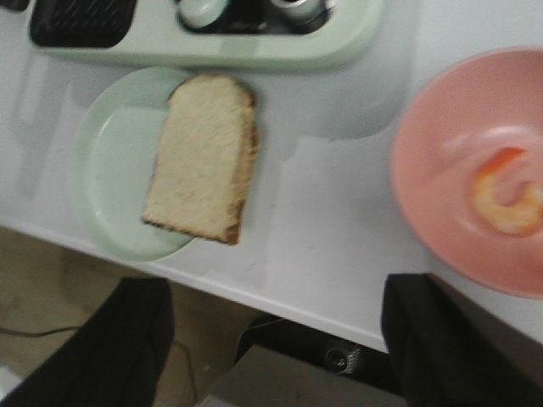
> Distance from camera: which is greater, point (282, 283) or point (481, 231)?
The more distant is point (282, 283).
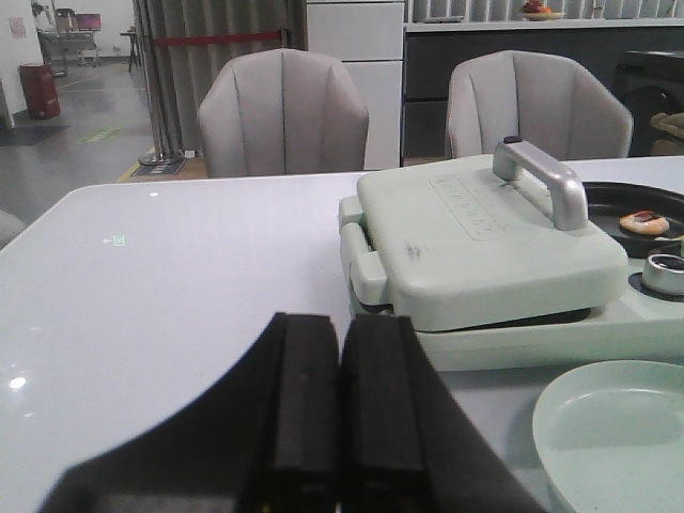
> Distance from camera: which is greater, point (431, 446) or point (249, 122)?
The more distant is point (249, 122).
